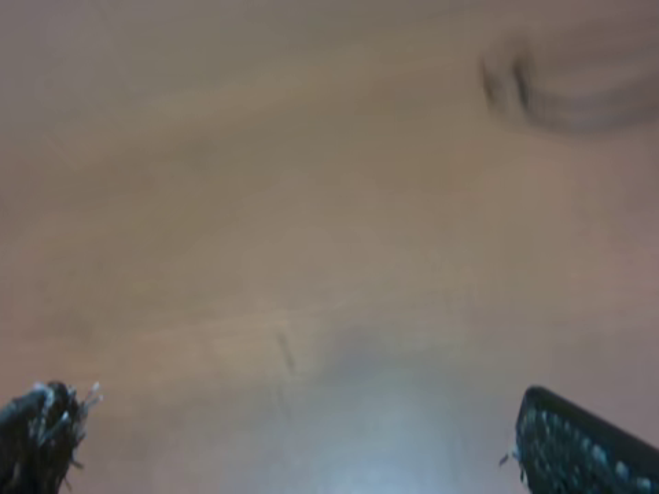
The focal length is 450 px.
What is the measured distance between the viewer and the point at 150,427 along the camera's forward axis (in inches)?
10.92

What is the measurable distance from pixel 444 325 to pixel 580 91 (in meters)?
0.35

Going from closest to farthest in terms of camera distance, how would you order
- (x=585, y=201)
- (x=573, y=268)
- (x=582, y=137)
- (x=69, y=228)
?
(x=573, y=268) < (x=585, y=201) < (x=582, y=137) < (x=69, y=228)

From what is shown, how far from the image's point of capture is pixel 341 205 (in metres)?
0.41

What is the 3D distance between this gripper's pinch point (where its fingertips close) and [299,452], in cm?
17.9

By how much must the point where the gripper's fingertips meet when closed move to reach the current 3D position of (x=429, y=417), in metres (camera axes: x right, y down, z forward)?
(0.062, 0.063, 0.162)

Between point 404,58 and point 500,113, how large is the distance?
0.17 metres

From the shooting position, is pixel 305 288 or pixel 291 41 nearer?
pixel 305 288

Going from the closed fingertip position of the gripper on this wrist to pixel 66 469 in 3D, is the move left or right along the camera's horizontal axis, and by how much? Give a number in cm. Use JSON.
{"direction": "left", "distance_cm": 4.7}

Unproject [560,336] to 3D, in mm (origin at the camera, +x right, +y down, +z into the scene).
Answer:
(142, 55, 281)

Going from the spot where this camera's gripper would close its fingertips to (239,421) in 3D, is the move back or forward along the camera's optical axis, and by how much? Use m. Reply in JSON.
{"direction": "forward", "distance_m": 0.177}

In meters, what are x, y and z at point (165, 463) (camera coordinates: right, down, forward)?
(-0.098, 0.129, 0.259)

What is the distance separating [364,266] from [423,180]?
4.68 inches

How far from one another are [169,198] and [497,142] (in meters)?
0.34

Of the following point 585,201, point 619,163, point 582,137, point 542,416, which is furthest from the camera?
point 582,137

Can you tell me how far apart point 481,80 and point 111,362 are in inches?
19.56

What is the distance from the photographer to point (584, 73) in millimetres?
514

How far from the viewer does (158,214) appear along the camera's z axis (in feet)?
1.48

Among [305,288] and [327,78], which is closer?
[305,288]

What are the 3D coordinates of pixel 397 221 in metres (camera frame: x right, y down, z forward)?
(0.057, -0.022, 0.383)

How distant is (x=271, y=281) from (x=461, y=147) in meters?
0.24

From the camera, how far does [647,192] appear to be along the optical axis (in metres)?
0.36

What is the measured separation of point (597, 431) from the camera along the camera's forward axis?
3.00 inches

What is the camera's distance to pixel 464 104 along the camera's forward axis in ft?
1.67

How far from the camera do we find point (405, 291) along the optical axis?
0.33 m

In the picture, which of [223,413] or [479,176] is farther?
[479,176]

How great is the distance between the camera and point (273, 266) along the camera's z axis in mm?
367
